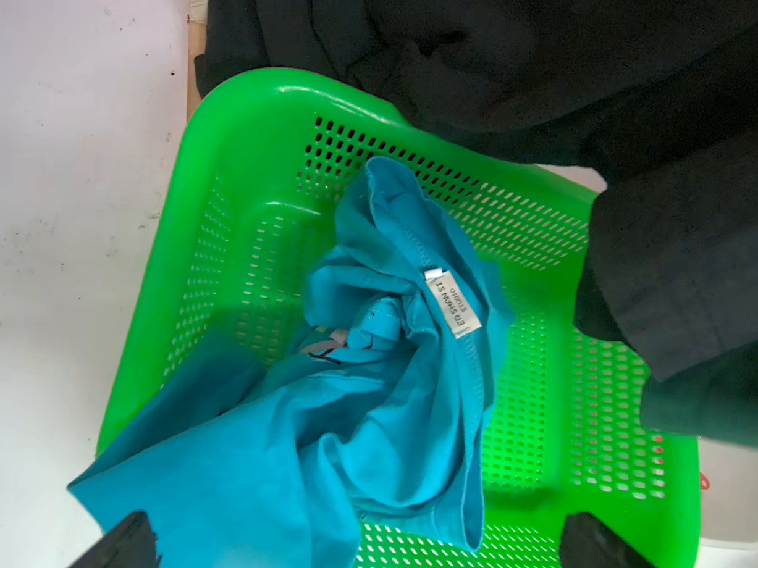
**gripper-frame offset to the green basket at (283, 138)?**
left by 0.044 metres / up by 0.055 metres / forward by 0.217 metres

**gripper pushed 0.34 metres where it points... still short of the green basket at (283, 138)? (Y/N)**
N

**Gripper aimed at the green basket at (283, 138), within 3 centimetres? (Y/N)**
N

